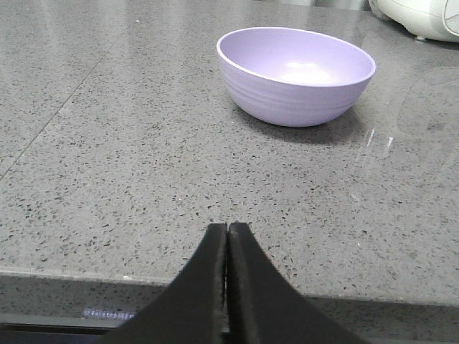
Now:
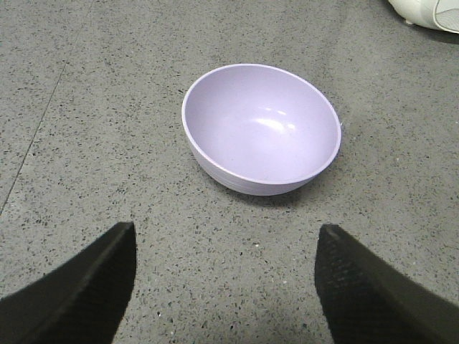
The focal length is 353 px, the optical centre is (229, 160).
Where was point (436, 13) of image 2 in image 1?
[445, 18]
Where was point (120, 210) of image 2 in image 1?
[155, 140]
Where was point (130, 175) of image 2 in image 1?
[164, 118]
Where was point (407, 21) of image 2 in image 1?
[418, 37]
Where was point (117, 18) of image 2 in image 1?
[153, 31]
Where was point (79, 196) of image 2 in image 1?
[115, 129]
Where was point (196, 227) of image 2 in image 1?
[233, 154]
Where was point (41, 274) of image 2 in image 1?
[72, 180]
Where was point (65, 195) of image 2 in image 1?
[101, 128]
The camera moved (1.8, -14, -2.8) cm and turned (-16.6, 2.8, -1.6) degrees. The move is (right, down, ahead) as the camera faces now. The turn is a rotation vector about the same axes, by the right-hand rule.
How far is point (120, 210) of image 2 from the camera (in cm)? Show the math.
Match in image 1: (155, 140)
Lens distortion: small
Without the rotation = (155, 140) rotated by (16.6, -2.8, 1.6) degrees = (134, 29)
Parallax in y = 29 − 210 = -181 px
Pixels from centre = 29 − 160 = -131 px
Depth = (focal length × move down − pixels from centre × move ahead) ÷ parallax = (353 × (-14) − (-131) × (-2.8)) ÷ (-181) = (-4942 − 366.8) ÷ (-181) = -5308.8 ÷ (-181) = 29.3 cm
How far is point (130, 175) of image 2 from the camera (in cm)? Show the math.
Match in image 1: (164, 118)
Lens distortion: small
Without the rotation = (164, 118) rotated by (16.6, -2.8, 1.6) degrees = (143, 4)
Parallax in y = 4 − 175 = -171 px
Pixels from centre = 4 − 160 = -156 px
Depth = (focal length × move down − pixels from centre × move ahead) ÷ parallax = (353 × (-14) − (-156) × (-2.8)) ÷ (-171) = (-4942 − 436.8) ÷ (-171) = -5378.8 ÷ (-171) = 31.5 cm
